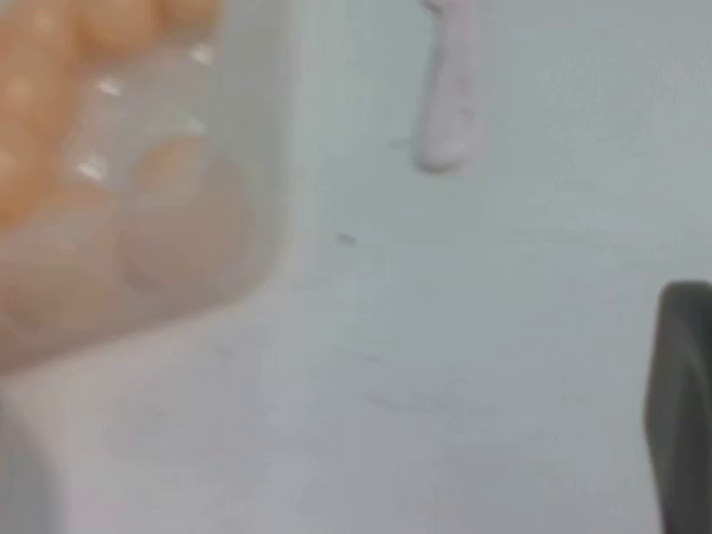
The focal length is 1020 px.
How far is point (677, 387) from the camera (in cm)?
10.8
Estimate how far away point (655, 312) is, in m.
0.30
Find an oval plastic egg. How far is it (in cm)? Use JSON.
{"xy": [121, 17], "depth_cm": 48.9}
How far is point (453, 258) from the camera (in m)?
0.34
